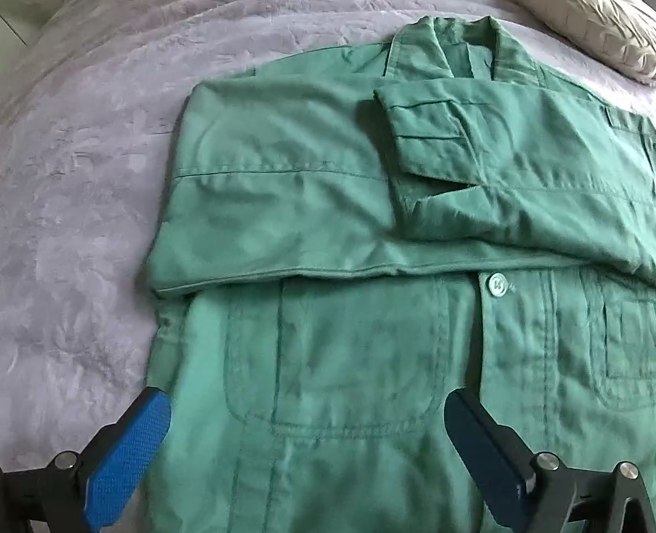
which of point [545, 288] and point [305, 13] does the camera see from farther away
Point [305, 13].
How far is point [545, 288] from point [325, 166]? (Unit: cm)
17.0 centimetres.
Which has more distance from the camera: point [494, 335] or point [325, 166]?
Point [325, 166].
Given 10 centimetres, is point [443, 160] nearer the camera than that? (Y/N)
N.
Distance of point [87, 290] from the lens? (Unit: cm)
20.2 centimetres.
